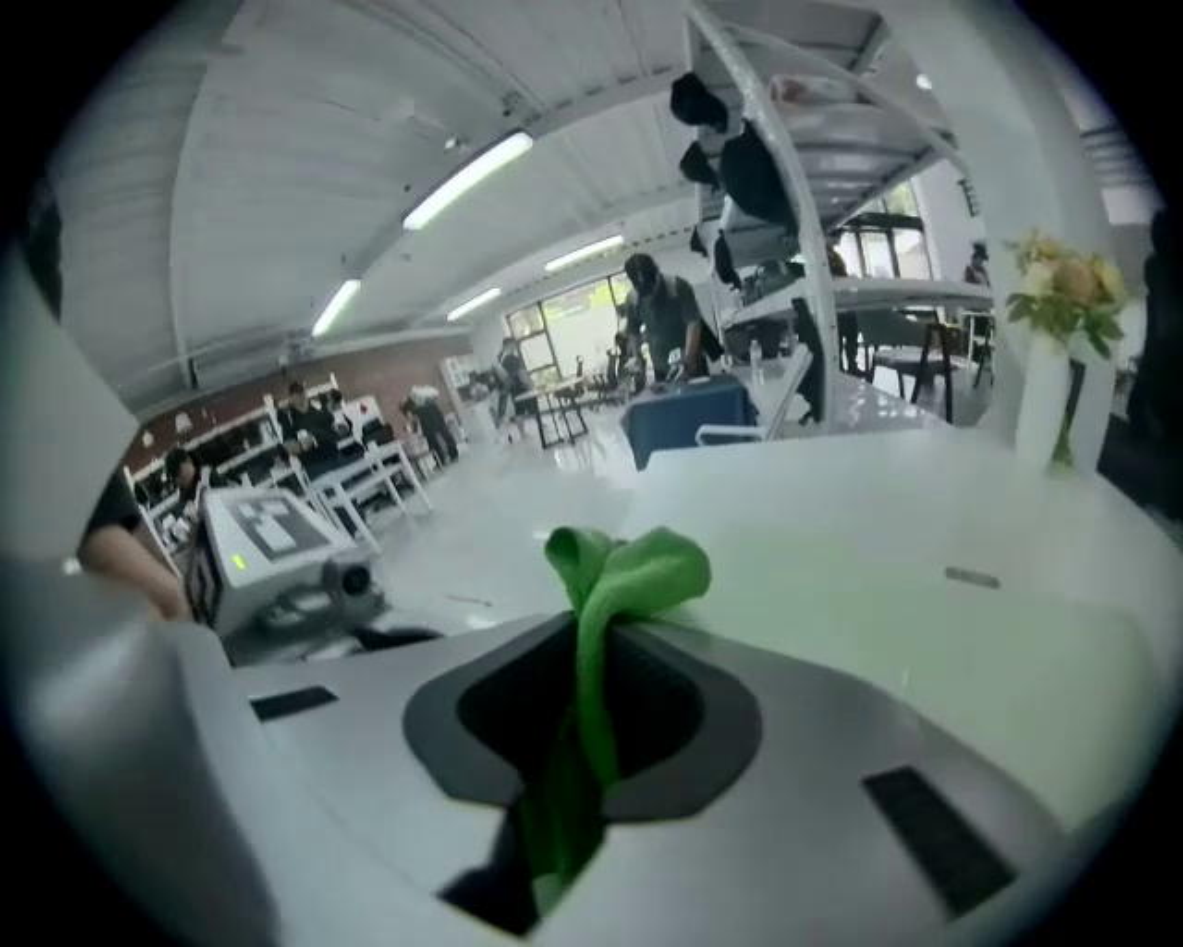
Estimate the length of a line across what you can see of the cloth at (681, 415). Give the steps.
True size: about 70.2 cm
Opposite edges: (627, 437), (745, 390)
Apparent size = sqrt((745 - 627)^2 + (437 - 390)^2) = 127 px
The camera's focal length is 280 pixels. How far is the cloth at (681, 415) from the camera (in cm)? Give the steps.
Depth = focal length * true size / apparent size = 280 * 70.2 / 127 = 154.8 cm
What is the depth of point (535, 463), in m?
3.347
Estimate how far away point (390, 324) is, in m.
4.001
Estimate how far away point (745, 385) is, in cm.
136.4
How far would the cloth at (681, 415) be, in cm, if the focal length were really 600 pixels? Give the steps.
Depth = focal length * true size / apparent size = 600 * 70.2 / 127 = 331.7 cm
